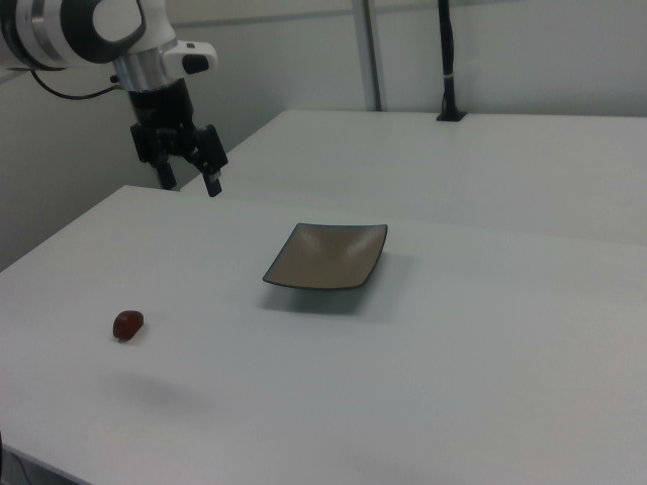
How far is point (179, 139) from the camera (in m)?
0.842
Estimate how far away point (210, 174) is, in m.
0.856
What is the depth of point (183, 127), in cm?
82.8
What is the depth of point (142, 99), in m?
0.797
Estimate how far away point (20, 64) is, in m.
0.721
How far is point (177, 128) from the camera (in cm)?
83.2
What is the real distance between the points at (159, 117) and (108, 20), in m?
0.156
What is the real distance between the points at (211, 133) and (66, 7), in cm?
23.9
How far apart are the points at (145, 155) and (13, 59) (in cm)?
22.9
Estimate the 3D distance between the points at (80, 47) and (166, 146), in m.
0.216
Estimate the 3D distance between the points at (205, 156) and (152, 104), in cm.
9.5
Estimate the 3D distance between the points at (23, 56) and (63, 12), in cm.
9.5
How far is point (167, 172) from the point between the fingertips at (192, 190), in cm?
5.0
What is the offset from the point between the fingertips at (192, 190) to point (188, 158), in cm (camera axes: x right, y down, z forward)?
0.8, -3.9, -6.4
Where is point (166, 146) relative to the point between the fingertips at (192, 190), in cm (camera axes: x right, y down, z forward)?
-2.8, -5.9, -4.4
